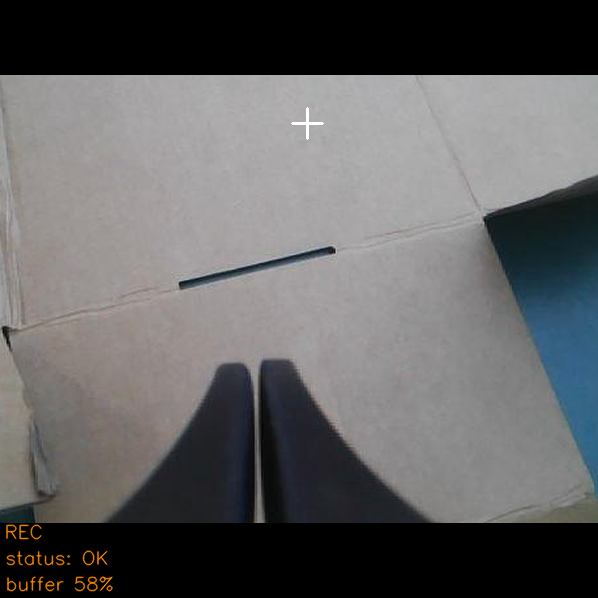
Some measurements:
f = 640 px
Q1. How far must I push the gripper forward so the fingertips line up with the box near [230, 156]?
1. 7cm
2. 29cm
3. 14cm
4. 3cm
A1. 3

